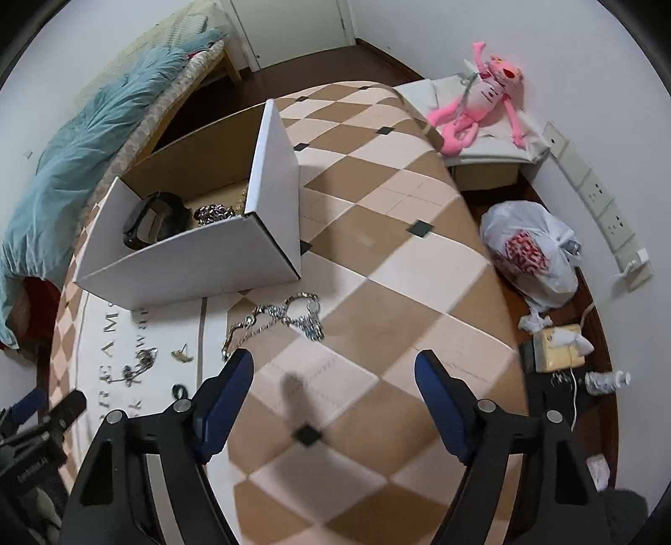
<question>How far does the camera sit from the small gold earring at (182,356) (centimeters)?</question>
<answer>~16.0 cm</answer>
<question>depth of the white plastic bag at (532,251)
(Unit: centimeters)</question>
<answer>~39.1 cm</answer>
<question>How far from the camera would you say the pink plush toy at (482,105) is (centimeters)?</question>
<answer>~48.6 cm</answer>
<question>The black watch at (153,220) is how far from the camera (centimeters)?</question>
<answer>~22.9 cm</answer>
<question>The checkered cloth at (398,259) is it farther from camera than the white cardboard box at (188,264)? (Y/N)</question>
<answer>Y</answer>
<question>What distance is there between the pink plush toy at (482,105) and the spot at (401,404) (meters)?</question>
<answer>~0.755 m</answer>
